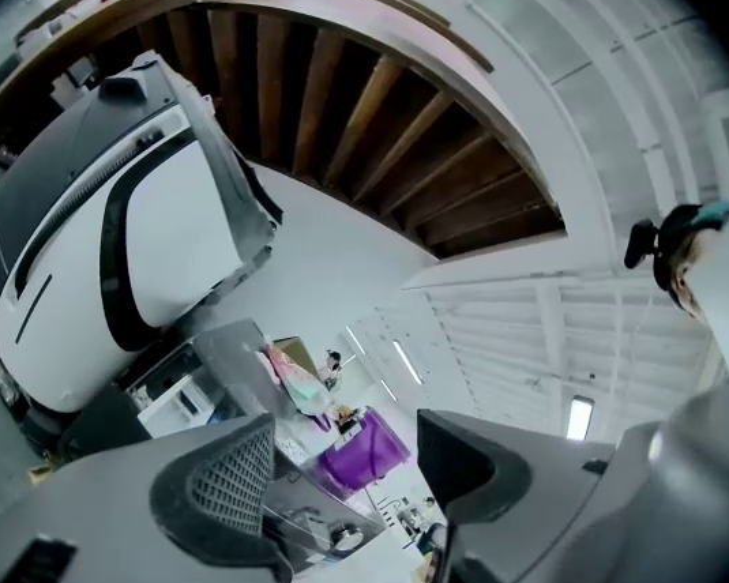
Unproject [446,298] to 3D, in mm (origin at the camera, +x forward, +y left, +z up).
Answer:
(2347, -951, -77)

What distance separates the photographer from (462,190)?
119.3 centimetres

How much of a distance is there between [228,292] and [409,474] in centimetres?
564.4

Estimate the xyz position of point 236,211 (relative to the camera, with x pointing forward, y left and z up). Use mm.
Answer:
(387, 272, 180)

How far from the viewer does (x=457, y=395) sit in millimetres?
3118

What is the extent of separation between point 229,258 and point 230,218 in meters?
0.10

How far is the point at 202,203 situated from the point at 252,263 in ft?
2.77

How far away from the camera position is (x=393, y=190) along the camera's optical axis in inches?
57.55

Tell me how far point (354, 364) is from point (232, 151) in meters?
5.81

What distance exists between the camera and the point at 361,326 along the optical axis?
475.2 centimetres

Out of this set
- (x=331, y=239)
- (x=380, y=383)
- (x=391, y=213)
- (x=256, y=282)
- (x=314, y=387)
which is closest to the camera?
(x=314, y=387)

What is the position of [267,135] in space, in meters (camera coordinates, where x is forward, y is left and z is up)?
(1.190, 0.645, 1.123)

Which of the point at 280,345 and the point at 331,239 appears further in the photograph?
the point at 331,239

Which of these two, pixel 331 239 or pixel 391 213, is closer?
pixel 331 239

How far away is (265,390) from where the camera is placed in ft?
1.19

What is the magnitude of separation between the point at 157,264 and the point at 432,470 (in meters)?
0.53

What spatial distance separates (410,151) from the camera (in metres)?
1.15

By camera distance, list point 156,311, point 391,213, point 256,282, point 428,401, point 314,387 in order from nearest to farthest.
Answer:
point 156,311, point 314,387, point 256,282, point 391,213, point 428,401

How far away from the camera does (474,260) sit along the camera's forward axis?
1.55m

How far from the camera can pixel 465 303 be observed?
2.11 m

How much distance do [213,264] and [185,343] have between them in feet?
0.85

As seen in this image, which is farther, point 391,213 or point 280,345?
point 391,213

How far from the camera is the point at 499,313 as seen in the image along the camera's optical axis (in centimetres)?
178.9
